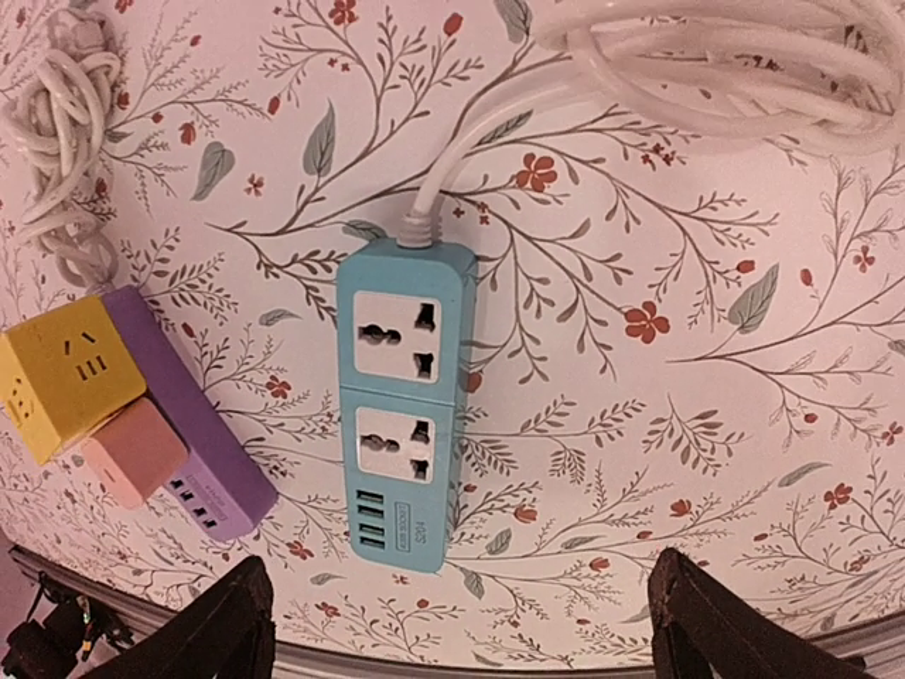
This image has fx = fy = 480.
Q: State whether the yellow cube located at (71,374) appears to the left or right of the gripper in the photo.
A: left
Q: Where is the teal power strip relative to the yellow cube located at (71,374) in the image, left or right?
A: right
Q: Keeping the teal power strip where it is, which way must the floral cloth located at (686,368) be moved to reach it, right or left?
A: left
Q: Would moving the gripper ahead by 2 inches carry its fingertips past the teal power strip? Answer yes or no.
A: no
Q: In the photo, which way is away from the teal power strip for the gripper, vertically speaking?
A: down
